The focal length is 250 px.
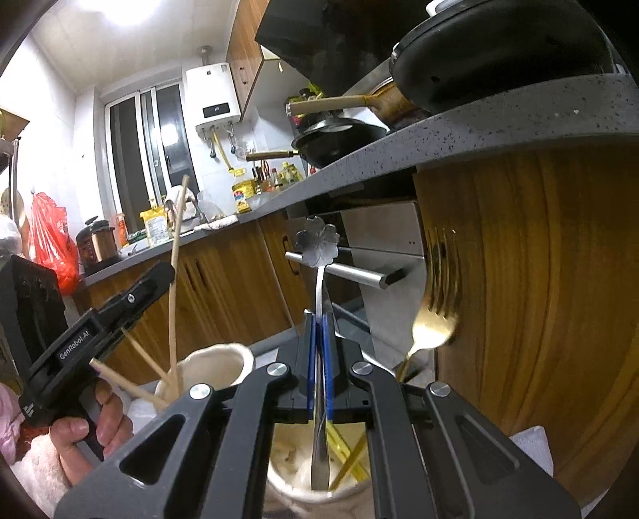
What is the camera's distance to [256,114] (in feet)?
4.822

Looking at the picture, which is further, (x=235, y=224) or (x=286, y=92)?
(x=286, y=92)

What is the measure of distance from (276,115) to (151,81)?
1.241 m

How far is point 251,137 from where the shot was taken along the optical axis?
165.5cm

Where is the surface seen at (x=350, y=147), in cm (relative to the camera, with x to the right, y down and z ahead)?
(12.4, -41.9, 82.6)

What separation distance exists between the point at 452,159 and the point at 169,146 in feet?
6.805

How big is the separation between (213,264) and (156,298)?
1108 millimetres

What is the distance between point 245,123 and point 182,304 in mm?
1379

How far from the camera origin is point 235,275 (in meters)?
1.232

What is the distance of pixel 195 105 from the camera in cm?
132.9

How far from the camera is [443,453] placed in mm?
45

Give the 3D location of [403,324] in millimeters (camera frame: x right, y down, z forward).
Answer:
(154, 111, 408)

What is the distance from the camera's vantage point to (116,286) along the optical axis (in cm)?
95.8

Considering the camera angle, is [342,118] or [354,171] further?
[342,118]

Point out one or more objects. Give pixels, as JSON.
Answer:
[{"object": "gold fork", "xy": [433, 319]}]

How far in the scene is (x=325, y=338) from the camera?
102 mm

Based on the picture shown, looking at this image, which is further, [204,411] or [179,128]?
[179,128]

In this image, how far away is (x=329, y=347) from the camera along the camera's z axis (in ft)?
0.311
